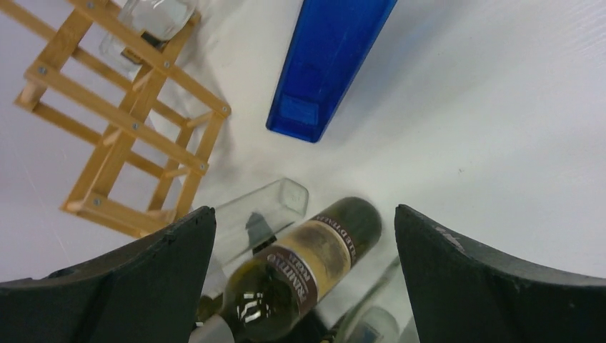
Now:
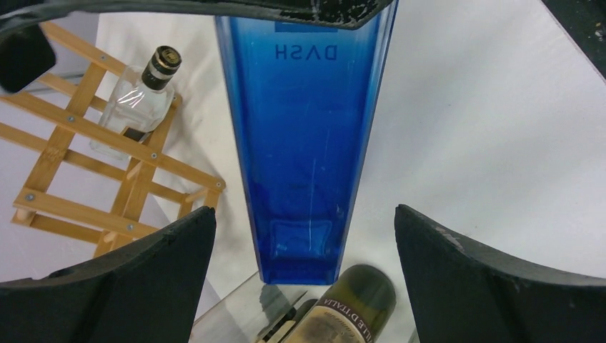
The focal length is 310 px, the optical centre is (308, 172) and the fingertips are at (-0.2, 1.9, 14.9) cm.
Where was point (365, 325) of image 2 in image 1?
[352, 242]
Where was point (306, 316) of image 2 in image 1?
[299, 226]
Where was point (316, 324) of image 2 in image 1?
[308, 231]
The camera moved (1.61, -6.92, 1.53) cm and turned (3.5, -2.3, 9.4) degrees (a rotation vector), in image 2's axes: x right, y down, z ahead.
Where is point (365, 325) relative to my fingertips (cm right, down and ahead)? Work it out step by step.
In image 1: (352, 242)
Lens distortion: small
With the camera's turn undone = (352, 242) rotated by (-3.5, 2.3, -9.4) degrees = (378, 253)
Shift in y = 253 - 325 = -72 px
Pixels from centre = 253 - 172 = 81 px
Depth = (focal length * move down - pixels from centre * move ahead) / shift = (310 * (-6.92) - 81 * 1.53) / (-72) = (-2145.2 - 123.93) / (-72) = -2269.13 / (-72) = 31.5 cm
Right of the camera ~ 5.9 cm
Down from the camera ~ 15.7 cm
From the fingertips = (right, down, depth) - fingertips = (5.9, 15.7, 31.5) - (-0.2, 1.9, 14.9) = (6.1, 13.8, 16.6) cm
Would the fingertips close on that exact spot? no
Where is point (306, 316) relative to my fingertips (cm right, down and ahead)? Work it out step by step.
In image 1: (299, 226)
Lens distortion: small
With the camera's turn undone = (299, 226) rotated by (-3.5, 2.3, -9.4) degrees = (322, 245)
Shift in y = 245 - 316 = -71 px
Pixels from centre = 245 - 172 = 73 px
Depth = (focal length * move down - pixels from centre * move ahead) / shift = (310 * (-6.92) - 73 * 1.53) / (-71) = (-2145.2 - 111.69) / (-71) = -2256.89 / (-71) = 31.8 cm
Right of the camera ~ -0.1 cm
Down from the camera ~ 14.9 cm
From the fingertips = (right, down, depth) - fingertips = (-0.1, 14.9, 31.8) - (-0.2, 1.9, 14.9) = (0.1, 13.0, 16.9) cm
Would the fingertips close on that exact spot? no
